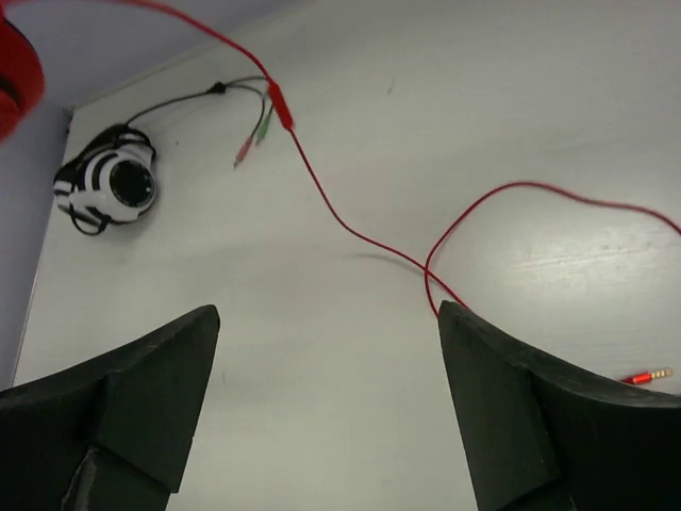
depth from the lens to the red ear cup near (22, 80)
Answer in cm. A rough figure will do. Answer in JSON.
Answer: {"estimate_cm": 18}
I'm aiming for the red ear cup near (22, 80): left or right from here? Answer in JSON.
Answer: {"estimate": "left"}
